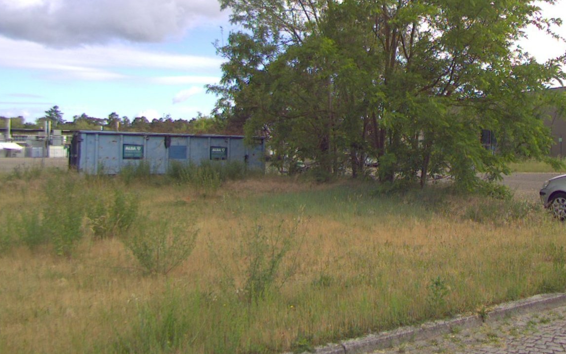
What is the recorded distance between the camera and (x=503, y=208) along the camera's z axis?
9204 mm

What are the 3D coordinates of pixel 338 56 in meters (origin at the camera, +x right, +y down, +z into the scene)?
(1.51, -3.18, 13.06)

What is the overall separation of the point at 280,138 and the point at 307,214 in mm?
7427

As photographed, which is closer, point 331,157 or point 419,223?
point 419,223

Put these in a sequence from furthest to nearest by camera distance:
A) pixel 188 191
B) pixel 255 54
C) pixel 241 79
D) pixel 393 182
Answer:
pixel 241 79
pixel 255 54
pixel 188 191
pixel 393 182

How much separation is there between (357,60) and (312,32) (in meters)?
2.20

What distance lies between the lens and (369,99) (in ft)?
35.8

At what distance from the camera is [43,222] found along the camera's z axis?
24.6 feet

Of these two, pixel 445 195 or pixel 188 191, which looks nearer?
pixel 445 195

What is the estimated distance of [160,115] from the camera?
61.9ft

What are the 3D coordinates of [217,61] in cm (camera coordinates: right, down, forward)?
(-197, -338, 1497)

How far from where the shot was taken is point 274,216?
31.5 ft

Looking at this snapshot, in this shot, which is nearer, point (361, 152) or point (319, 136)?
point (361, 152)

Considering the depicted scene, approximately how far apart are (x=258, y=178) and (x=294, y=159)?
330 cm

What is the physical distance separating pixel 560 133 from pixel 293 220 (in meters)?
63.9

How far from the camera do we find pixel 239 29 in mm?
17319

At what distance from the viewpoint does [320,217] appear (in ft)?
31.1

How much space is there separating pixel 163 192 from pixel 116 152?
4680mm

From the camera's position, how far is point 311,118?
15.9 m

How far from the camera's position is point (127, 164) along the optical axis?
1734 centimetres

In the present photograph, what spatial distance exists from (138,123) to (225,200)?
29.6ft

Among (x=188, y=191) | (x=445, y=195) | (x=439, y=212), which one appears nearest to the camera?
(x=439, y=212)

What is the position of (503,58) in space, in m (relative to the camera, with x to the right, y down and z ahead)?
(5.84, -2.99, 12.04)
